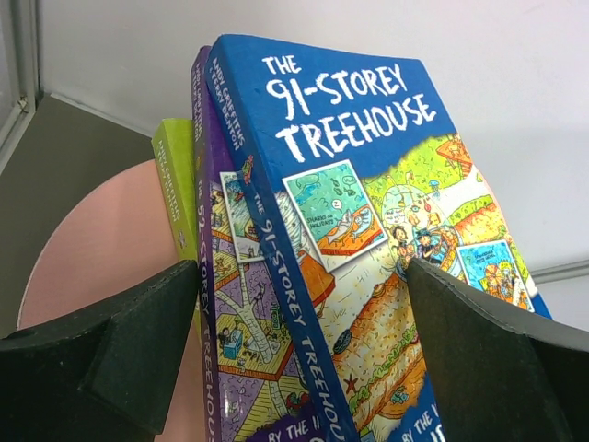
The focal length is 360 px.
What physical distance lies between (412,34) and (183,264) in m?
0.373

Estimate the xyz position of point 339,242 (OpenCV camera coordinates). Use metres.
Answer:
(0.015, 0.008, 0.136)

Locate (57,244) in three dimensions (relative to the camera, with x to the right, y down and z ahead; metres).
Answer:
(-0.100, 0.009, 0.147)

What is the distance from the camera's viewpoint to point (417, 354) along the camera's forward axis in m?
0.141

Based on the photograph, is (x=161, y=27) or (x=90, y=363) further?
(x=161, y=27)

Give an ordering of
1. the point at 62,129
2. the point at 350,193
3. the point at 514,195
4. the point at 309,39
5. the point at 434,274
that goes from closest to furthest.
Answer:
the point at 434,274 → the point at 350,193 → the point at 309,39 → the point at 62,129 → the point at 514,195

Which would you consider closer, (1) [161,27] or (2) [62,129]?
(1) [161,27]

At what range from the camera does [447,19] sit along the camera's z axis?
1.213 feet

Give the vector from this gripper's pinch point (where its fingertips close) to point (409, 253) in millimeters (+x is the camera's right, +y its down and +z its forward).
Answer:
(45, -6, 2)

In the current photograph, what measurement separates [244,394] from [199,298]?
40 mm

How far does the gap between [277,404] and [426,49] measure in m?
0.408

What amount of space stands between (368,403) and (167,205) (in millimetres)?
121

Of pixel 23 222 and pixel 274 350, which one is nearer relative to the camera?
pixel 274 350

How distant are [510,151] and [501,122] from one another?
2.98 inches

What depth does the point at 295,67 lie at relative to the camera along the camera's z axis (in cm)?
15.3

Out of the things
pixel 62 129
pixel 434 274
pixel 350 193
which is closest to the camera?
pixel 434 274

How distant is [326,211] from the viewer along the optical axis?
137 mm

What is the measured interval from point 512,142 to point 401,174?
460 millimetres

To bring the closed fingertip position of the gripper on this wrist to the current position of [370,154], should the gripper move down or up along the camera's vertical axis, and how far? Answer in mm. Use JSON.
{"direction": "up", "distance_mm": 49}

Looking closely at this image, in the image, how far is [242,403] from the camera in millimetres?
122

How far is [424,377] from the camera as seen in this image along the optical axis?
5.50 inches

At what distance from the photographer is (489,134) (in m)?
0.517

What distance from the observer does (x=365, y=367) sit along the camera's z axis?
0.418 ft

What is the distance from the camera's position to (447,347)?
107 mm

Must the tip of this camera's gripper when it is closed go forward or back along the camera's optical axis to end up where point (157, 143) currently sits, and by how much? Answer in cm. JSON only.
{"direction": "forward", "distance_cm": 2.5}

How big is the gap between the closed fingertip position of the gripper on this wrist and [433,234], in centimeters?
6.2

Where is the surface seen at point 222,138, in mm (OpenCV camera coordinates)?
(-31, -34, 145)
